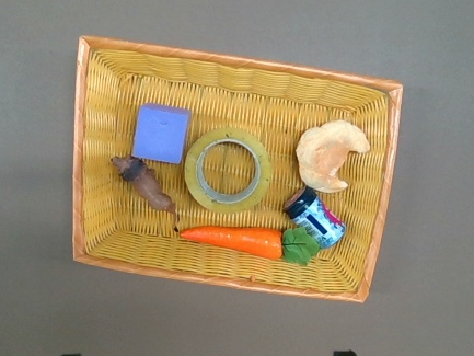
For the tape, the width is 11.0 cm.
The true width of the basket is 39.6 cm.
